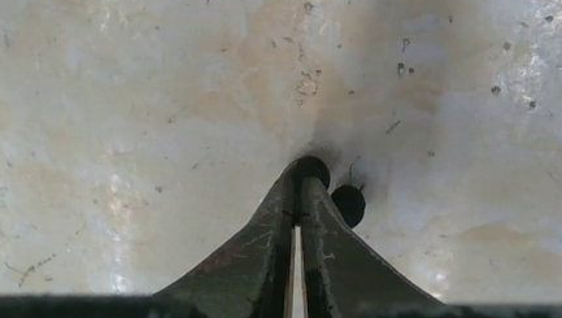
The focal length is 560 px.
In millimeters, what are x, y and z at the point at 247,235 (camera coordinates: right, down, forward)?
(-6, 14, 103)

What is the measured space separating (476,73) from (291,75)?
0.050 m

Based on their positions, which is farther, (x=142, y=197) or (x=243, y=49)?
(x=142, y=197)

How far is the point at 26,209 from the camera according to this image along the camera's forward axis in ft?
0.711

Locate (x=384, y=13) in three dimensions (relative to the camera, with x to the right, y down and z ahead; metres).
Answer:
(0.026, -0.037, 0.139)

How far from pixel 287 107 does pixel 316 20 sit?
2.8 centimetres

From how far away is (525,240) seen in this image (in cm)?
16.5

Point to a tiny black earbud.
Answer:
(347, 205)

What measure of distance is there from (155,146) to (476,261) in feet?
0.353

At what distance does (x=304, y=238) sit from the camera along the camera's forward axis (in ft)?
0.344

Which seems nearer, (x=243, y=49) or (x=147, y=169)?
(x=243, y=49)

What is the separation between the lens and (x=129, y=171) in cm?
19.2

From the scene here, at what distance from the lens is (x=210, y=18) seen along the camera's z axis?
15.3 cm

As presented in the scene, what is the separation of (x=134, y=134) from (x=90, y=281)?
0.258 ft

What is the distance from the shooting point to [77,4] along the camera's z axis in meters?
0.162

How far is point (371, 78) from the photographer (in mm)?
149

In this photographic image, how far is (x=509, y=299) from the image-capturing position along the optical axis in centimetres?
17.8

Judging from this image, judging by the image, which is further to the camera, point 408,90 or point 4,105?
point 4,105
